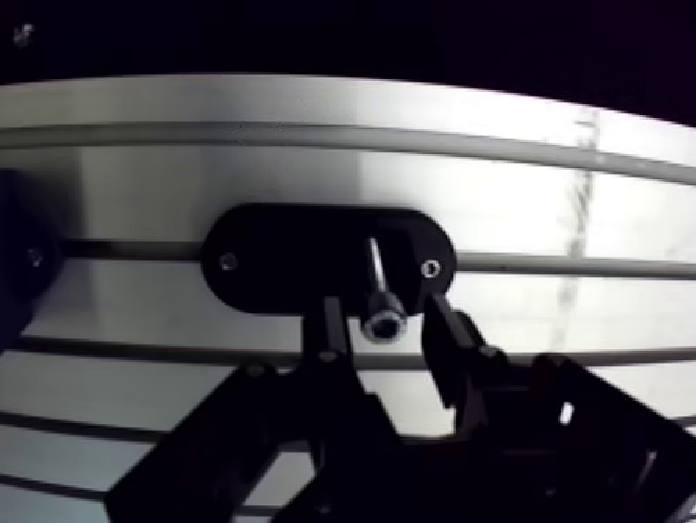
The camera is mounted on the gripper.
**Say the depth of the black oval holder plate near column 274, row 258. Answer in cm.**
21.1 cm

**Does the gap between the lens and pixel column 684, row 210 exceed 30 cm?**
no

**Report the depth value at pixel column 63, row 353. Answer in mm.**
229 mm

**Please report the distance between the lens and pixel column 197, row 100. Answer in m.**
0.198 m

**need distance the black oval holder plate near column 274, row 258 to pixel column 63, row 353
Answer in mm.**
119 mm

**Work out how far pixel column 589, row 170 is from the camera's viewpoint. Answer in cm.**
22.2 cm

